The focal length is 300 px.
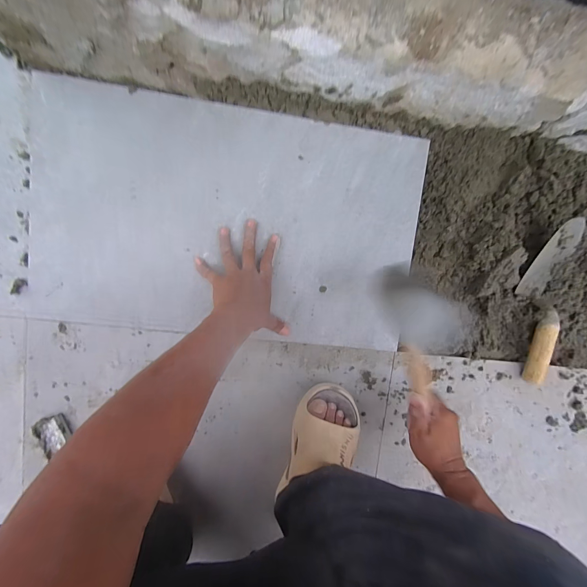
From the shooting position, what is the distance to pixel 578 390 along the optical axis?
0.568m

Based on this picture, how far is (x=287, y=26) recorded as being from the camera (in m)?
0.353

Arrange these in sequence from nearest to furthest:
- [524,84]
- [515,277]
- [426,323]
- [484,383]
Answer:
[426,323] → [524,84] → [515,277] → [484,383]

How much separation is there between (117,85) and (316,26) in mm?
292

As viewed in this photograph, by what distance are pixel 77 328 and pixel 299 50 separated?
49.6cm

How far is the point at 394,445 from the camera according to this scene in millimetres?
533

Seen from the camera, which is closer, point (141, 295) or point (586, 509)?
point (141, 295)

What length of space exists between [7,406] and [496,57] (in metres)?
0.837

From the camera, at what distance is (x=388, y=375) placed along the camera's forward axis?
20.64 inches

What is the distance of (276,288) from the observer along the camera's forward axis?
0.489 meters

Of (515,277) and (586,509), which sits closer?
(515,277)

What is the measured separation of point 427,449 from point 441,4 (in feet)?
1.813

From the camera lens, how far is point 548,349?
50.4 centimetres

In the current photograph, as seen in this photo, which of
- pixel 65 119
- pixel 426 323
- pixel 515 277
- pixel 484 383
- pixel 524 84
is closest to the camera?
pixel 426 323

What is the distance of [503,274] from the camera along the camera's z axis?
491 millimetres

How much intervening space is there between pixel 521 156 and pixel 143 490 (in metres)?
0.676

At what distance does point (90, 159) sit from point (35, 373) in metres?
0.337

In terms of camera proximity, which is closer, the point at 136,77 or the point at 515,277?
the point at 136,77

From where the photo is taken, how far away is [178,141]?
45.1 centimetres

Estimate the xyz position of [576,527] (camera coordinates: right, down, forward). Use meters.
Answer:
(0.573, 0.478, 0.583)

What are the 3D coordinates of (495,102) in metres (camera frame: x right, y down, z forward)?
(0.275, -0.258, 0.426)

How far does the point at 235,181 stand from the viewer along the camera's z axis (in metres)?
0.468

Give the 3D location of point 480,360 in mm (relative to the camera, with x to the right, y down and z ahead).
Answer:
(340, 126, 540)
